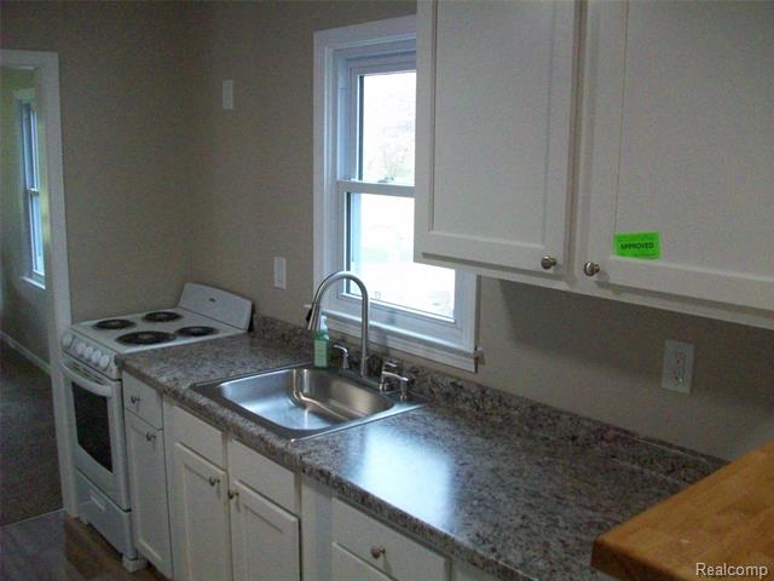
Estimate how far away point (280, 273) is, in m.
3.146
